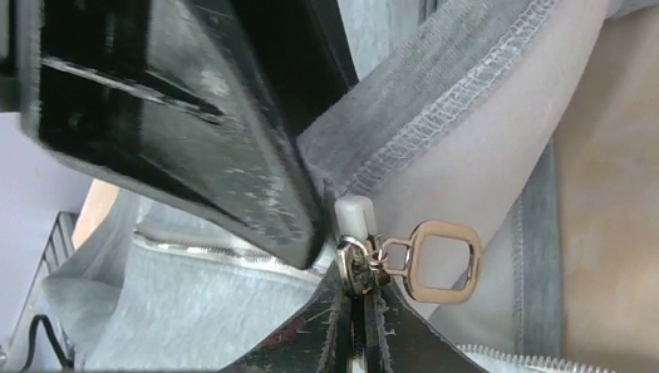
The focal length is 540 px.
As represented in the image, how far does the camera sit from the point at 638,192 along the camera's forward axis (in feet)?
0.654

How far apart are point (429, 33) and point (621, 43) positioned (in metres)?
0.123

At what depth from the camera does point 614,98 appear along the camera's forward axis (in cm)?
21.2

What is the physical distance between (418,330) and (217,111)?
6.5 cm

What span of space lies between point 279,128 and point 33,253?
0.768 meters

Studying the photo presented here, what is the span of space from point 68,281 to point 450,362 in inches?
20.55

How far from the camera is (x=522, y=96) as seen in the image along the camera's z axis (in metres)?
0.154

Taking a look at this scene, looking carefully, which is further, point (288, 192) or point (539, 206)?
point (539, 206)

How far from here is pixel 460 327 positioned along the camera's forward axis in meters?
0.244

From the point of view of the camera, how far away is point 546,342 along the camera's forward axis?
0.702ft

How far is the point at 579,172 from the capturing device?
0.218 m

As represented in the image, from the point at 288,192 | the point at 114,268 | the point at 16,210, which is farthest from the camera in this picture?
the point at 16,210

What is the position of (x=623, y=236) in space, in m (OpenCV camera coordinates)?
(0.114, 0.019, 0.201)

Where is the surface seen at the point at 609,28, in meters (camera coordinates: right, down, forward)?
(0.118, -0.066, 0.218)

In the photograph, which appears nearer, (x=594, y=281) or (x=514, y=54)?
(x=514, y=54)

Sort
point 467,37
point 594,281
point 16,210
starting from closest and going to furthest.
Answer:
point 467,37 < point 594,281 < point 16,210

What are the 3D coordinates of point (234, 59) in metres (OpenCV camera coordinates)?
(-0.020, -0.027, 0.118)

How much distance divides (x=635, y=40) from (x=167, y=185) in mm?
188

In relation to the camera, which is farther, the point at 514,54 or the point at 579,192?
the point at 579,192

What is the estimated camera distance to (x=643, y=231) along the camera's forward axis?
19.6 cm

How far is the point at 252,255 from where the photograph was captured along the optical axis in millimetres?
360

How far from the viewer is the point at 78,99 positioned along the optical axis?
14.3 centimetres

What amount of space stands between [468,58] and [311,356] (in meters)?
0.091
